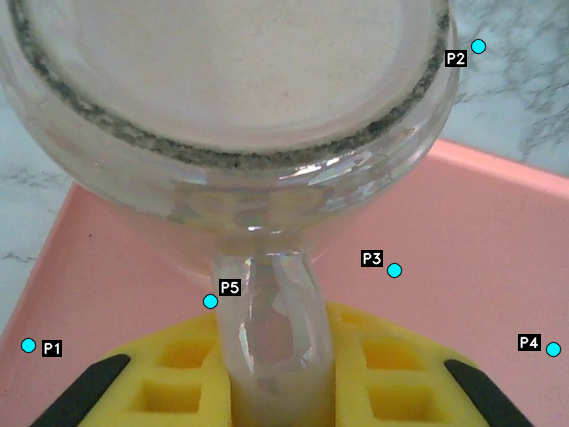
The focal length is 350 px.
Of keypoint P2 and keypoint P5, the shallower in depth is keypoint P5.
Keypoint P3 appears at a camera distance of 0.21 m.
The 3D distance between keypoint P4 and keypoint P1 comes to 0.30 m.
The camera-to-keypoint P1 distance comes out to 0.18 m.
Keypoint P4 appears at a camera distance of 0.21 m.
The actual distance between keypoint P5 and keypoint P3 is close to 0.11 m.
